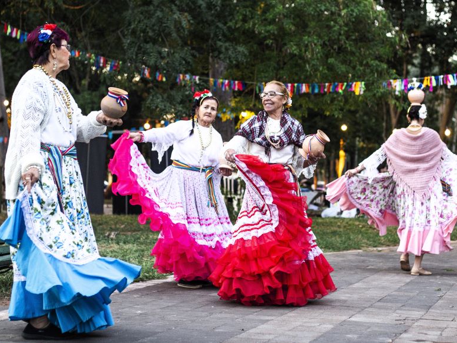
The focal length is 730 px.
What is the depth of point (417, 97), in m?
8.773
